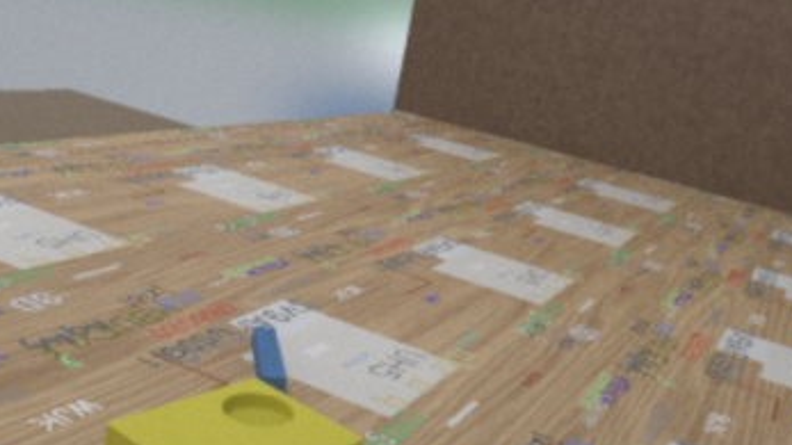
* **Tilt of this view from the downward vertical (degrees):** 76
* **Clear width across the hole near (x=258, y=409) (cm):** 2.9
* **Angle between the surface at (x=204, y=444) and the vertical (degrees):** 90
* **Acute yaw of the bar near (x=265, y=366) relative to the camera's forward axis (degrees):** 15
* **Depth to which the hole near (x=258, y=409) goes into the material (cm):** 0.6
